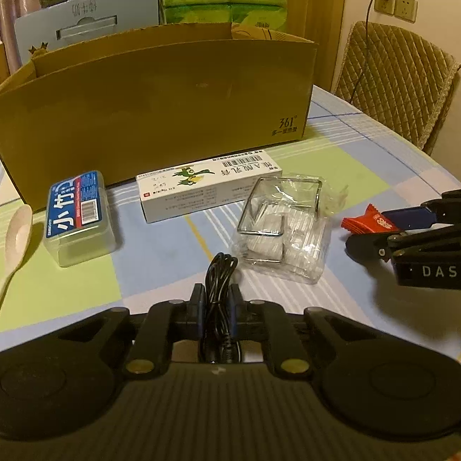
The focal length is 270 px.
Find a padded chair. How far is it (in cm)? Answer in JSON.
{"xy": [398, 78], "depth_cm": 59.7}
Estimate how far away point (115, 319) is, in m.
0.085
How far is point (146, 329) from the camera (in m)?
0.080
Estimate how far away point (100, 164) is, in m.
0.229
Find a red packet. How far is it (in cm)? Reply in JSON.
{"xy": [366, 222], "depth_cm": 17.6}
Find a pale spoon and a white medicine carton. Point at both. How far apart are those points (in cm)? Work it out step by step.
Pale spoon: at (16, 234), depth ~ 19.5 cm
White medicine carton: at (206, 188), depth ~ 21.5 cm
Difference across the image ~ 18.3 cm
Depth difference = 21.5 - 19.5 = 2.0 cm
Straight-line distance = sqrt(difference across the image**2 + depth difference**2) = sqrt(18.3**2 + 2.0**2) = 18.4 cm
